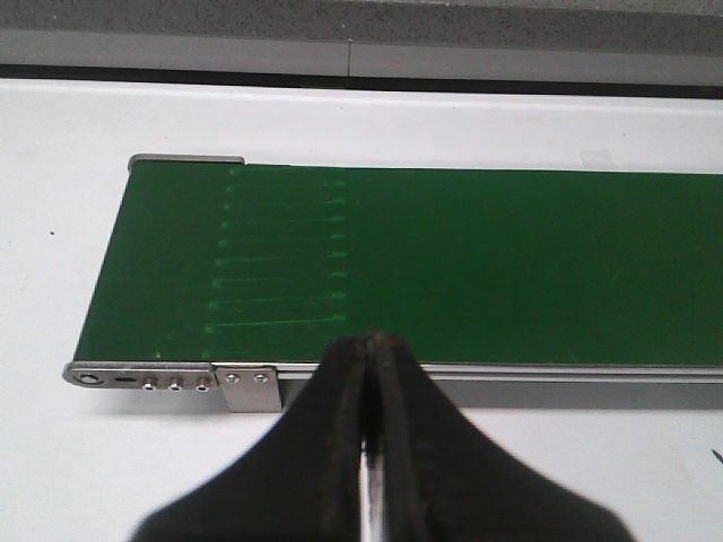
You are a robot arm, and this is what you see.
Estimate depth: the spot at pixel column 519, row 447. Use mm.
357 mm.

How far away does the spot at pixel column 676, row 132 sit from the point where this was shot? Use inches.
20.8 in.

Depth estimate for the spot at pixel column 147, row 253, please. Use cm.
34.5 cm.

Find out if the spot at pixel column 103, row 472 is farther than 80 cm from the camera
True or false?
False.

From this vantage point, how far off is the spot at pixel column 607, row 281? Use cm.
34.8 cm.

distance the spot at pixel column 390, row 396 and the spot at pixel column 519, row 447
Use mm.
304 mm.

